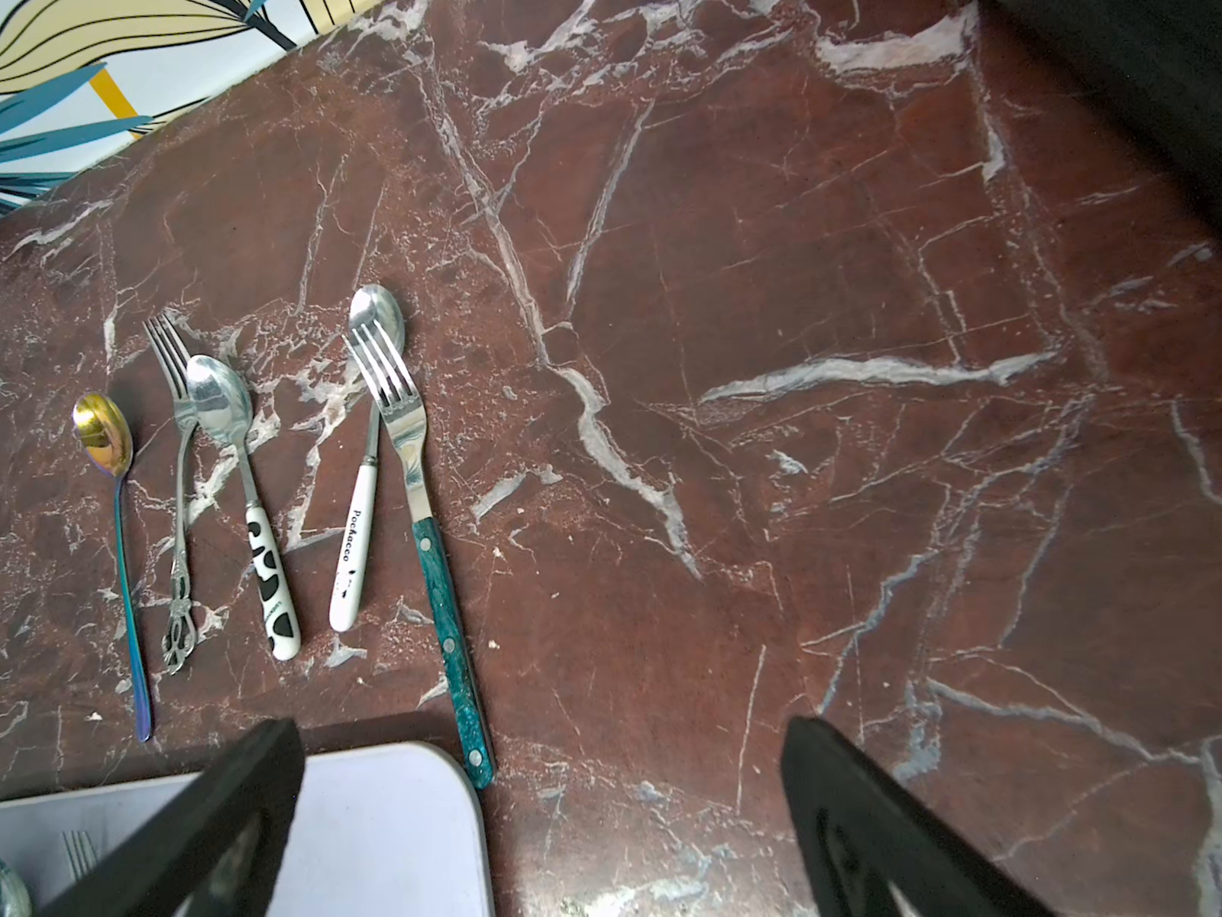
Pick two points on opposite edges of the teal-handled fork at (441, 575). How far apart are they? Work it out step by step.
Real size ≈ 21.2 cm
Opposite edges: (371, 326), (491, 752)
Size in pixels = sqrt((491 - 371)^2 + (752 - 326)^2) = 443 px
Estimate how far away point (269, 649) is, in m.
0.284
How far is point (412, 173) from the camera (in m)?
0.321
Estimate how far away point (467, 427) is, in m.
0.273
